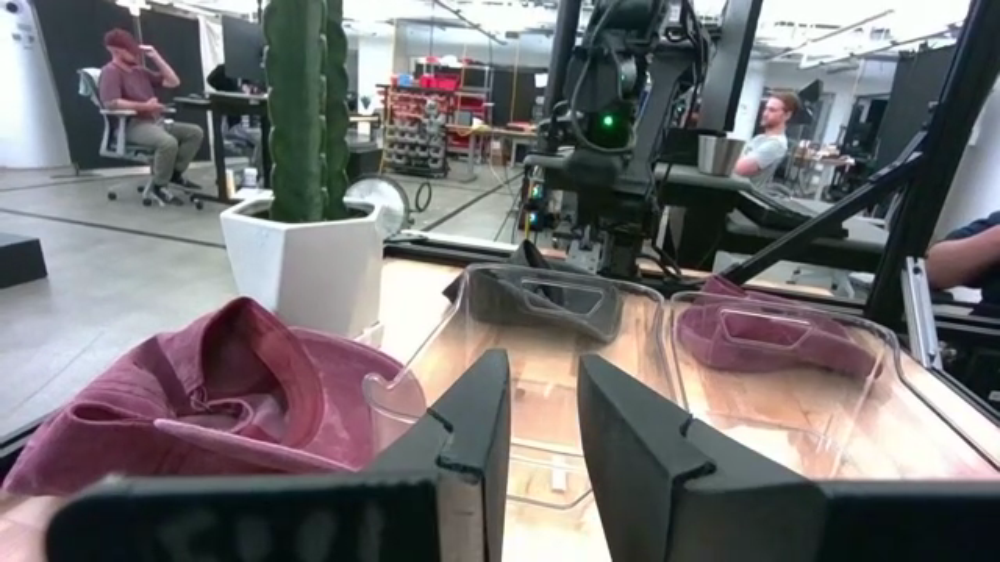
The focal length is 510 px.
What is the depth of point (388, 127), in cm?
448.7
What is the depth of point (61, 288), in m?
2.49
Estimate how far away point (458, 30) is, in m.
4.41
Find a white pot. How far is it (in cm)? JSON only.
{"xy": [307, 266], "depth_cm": 43.4}
